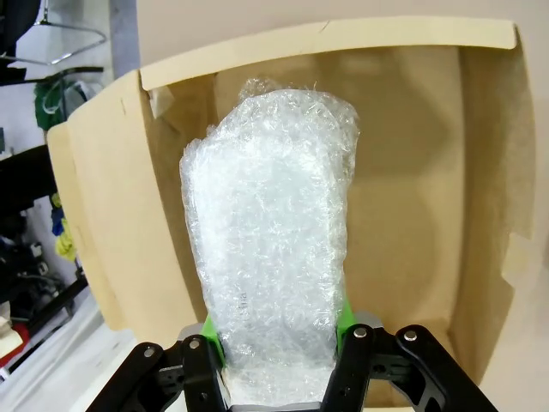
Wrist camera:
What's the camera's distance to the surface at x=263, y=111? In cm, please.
10 cm or so.
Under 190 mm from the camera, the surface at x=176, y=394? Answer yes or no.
yes
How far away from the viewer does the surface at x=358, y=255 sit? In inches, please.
It's about 9 in away.
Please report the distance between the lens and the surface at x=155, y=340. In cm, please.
24 cm, roughly.
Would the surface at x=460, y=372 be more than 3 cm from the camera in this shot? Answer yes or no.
yes
